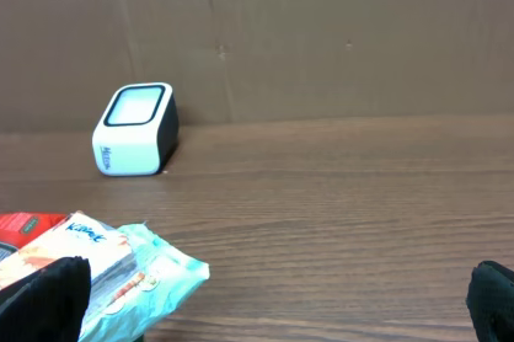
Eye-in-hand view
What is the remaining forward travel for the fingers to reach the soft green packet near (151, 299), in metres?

0.072 metres ahead.

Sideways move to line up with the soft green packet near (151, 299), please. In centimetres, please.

Close to 6.4 centimetres left.

